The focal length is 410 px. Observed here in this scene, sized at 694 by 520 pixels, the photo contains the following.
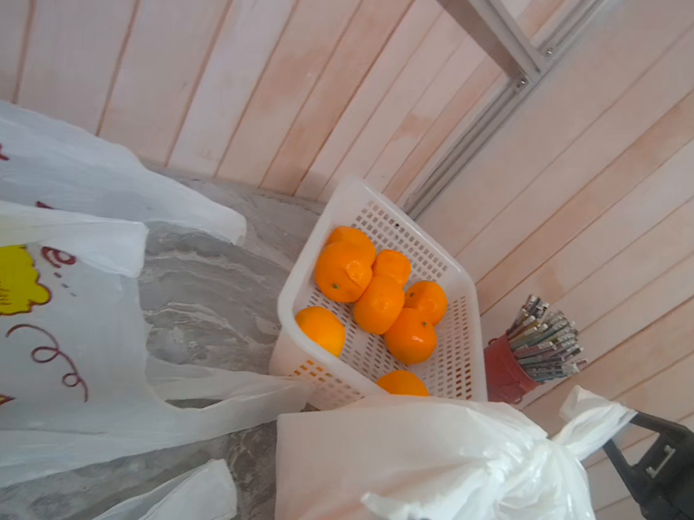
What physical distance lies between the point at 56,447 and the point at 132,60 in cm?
36.4

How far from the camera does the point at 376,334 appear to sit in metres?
0.570

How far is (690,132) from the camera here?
0.562m

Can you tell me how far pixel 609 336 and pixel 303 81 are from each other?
59.2cm

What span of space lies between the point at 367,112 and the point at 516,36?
24.6 centimetres

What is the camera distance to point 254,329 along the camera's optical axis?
46.5 centimetres

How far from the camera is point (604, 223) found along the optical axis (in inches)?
24.94

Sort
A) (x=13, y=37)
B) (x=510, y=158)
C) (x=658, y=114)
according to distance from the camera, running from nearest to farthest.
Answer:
(x=13, y=37)
(x=658, y=114)
(x=510, y=158)

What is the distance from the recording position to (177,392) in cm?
35.3

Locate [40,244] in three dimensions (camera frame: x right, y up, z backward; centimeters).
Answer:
(-22.7, 0.8, -36.0)

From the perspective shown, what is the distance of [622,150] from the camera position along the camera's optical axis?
624mm

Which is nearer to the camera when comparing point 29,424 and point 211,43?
point 29,424

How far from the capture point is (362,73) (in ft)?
2.013

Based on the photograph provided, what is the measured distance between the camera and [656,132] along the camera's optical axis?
592 millimetres

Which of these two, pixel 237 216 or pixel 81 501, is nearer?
pixel 81 501

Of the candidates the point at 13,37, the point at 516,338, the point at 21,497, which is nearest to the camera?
the point at 21,497

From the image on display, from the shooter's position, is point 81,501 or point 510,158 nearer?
point 81,501

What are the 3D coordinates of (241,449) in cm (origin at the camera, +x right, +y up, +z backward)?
(-9.0, -15.8, -36.8)

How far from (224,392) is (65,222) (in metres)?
0.173

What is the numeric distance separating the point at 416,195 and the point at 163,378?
0.623m

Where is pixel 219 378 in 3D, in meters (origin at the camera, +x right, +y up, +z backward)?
(-0.105, -0.097, -0.367)

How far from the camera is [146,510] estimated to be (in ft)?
0.991

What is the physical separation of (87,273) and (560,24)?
0.740 metres
